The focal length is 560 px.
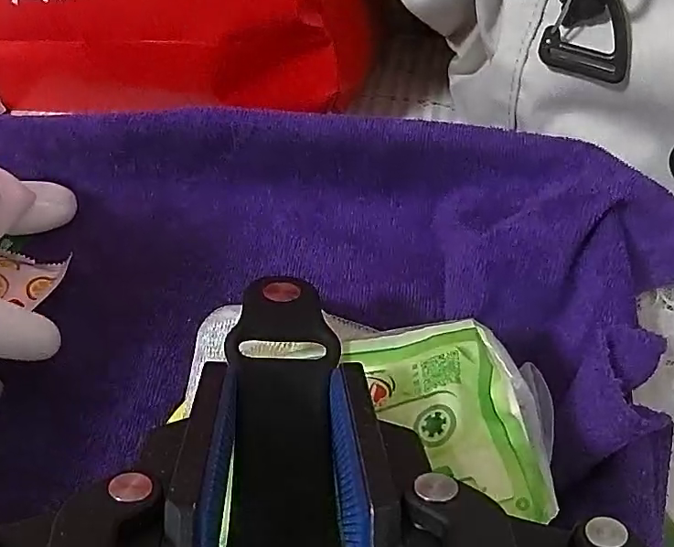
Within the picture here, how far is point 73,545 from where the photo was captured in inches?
2.45

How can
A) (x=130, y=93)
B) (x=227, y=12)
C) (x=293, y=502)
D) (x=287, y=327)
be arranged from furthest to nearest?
(x=130, y=93) → (x=227, y=12) → (x=287, y=327) → (x=293, y=502)

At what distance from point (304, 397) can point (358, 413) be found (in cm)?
2.3

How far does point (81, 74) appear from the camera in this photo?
0.819ft

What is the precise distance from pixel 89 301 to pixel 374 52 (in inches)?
6.72

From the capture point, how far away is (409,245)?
0.678ft

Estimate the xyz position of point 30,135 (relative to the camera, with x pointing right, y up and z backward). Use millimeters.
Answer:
(-140, 62, -226)

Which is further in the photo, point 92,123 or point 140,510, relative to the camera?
point 92,123

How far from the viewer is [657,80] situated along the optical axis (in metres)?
0.164

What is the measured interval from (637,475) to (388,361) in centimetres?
7.7

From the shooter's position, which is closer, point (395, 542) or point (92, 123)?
point (395, 542)

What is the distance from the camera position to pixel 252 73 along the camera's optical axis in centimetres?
22.8

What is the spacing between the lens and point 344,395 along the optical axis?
0.110 metres

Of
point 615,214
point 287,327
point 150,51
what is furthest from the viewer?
point 150,51

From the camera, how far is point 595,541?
68 millimetres

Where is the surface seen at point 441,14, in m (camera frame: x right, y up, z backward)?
(0.044, 0.105, -0.210)

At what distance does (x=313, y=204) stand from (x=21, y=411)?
138mm

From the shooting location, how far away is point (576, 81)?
0.590 ft

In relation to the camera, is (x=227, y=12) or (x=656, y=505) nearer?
(x=656, y=505)

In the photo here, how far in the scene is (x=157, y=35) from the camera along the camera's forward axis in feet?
0.716

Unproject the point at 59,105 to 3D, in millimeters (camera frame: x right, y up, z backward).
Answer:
(-153, 92, -275)

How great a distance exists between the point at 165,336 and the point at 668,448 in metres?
0.169

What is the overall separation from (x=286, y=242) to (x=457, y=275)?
66mm
